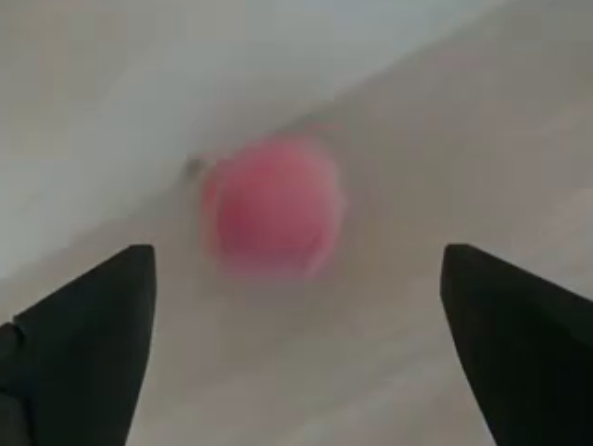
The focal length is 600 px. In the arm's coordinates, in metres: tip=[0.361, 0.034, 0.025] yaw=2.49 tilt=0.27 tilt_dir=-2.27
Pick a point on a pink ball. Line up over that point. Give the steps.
Pink ball: pixel (272, 197)
Spot straight below the gripper: (292, 244)
Offset right in the image ≈ -0.005 m
Offset up in the image ≈ 0.011 m
Image right, in the arm's axes = (cos(yaw), sin(yaw)) = (cos(2.49), sin(2.49)) = (-0.795, 0.606)
Image up, in the arm's axes = (-sin(yaw), cos(yaw)) = (-0.606, -0.795)
Move = offset right × image right + offset up × image up = -0.005 × (-0.795, 0.606) + 0.011 × (-0.606, -0.795) = (-0.003, -0.012) m
New position = tip + move = (0.361, 0.034) + (-0.003, -0.012) = (0.358, 0.022) m
Distance to move = √((-0.003)² + (-0.012)²) = 0.012 m
Already lined up (within 0.02 m)? 0.012 < 0.02, so yes
